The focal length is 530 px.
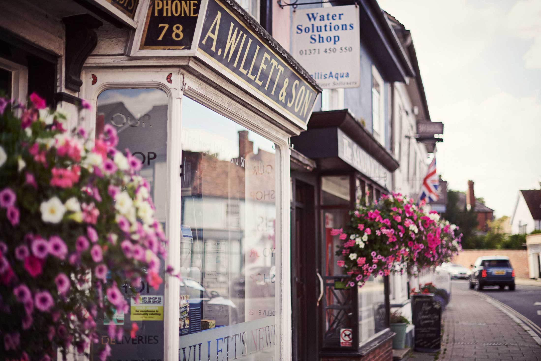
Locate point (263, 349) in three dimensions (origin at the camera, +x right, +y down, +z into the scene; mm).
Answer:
(-71, 1654, 5230)

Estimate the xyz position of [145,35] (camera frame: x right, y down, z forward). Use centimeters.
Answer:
(-81, -94, 347)

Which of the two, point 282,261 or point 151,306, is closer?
point 151,306

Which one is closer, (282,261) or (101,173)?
(101,173)

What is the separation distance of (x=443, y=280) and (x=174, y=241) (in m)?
17.2

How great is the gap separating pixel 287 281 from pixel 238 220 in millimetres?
891

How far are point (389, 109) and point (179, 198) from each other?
1132 centimetres

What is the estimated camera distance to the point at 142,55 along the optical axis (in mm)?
3482

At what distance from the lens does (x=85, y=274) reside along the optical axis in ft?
6.78

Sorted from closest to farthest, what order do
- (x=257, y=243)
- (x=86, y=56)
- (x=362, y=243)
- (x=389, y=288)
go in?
(x=86, y=56), (x=257, y=243), (x=362, y=243), (x=389, y=288)

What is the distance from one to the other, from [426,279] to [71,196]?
949 inches

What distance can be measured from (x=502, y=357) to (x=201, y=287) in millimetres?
7472

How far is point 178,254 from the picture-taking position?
356 centimetres

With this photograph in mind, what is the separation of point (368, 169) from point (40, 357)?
721cm

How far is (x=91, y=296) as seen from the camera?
212 centimetres

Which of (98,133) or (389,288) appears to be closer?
(98,133)

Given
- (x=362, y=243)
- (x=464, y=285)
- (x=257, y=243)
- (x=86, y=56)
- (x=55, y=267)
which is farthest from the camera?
(x=464, y=285)

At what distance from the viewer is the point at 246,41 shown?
4168 millimetres

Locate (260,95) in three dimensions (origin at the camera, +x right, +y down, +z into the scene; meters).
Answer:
(-0.09, -0.75, 4.72)

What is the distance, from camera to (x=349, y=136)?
25.5ft

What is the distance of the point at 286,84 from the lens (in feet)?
17.0

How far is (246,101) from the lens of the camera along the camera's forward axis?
4.62 meters

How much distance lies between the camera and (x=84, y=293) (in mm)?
2139
